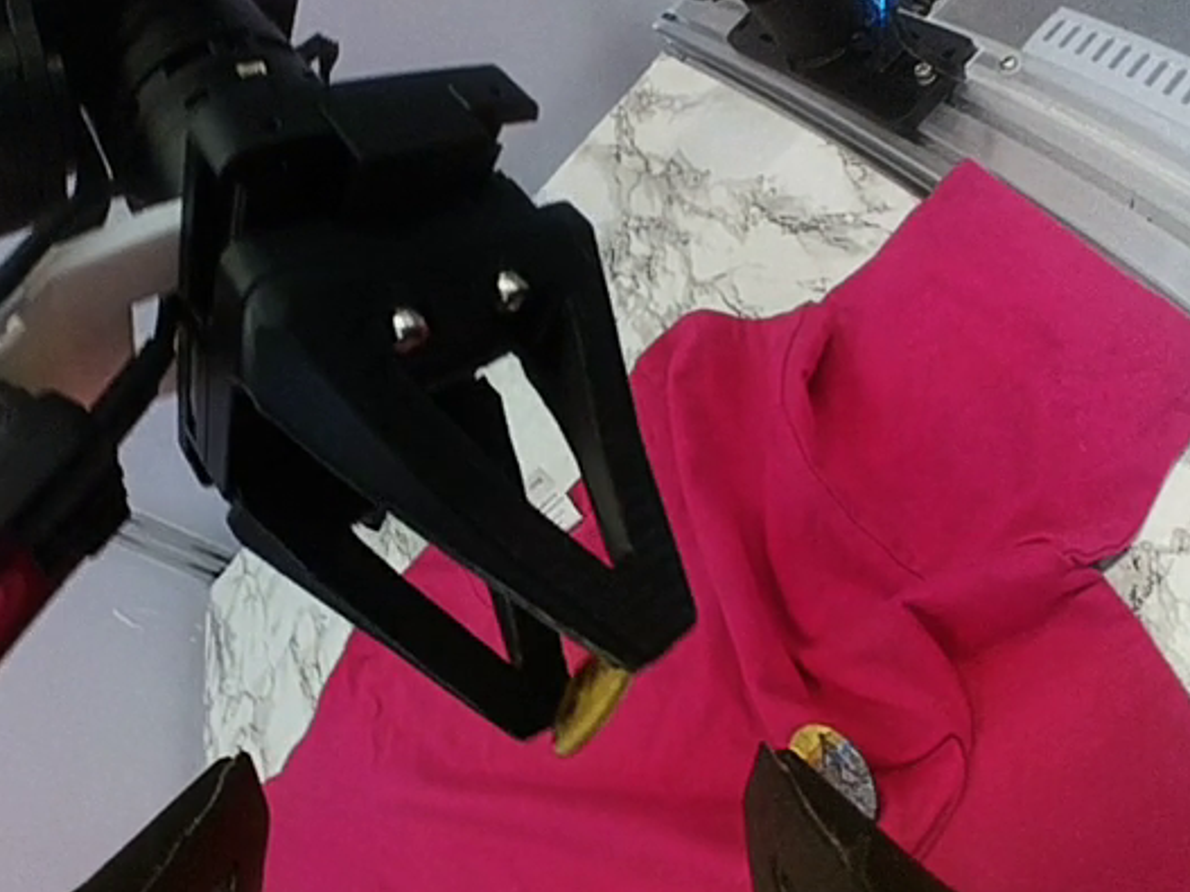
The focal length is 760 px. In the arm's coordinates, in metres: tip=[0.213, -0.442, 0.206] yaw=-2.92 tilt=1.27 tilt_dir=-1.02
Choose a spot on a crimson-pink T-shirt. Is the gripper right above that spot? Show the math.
Crimson-pink T-shirt: pixel (902, 468)
Where the gripper would land: (925, 826)
Error right in the image ~ 0.023 m, ignoring height (the point only appears left of the landing spot because of the viewpoint)
Error up in the image ~ 0.130 m
Image right, in the arm's axes = (cos(yaw), sin(yaw)) = (cos(-2.92), sin(-2.92)) = (-0.976, -0.220)
Image up, in the arm's axes = (-sin(yaw), cos(yaw)) = (0.220, -0.976)
Move = error right * image right + error up * image up = 0.023 * (-0.976, -0.220) + 0.130 * (0.220, -0.976) = (0.006, -0.132) m
New position = tip + move = (0.213, -0.442) + (0.006, -0.132) = (0.219, -0.574) m
Length of the move = sqrt(0.006**2 + (-0.132)**2) = 0.132 m
Lined up (within 0.02 m)? 0.132 >= 0.02, so no
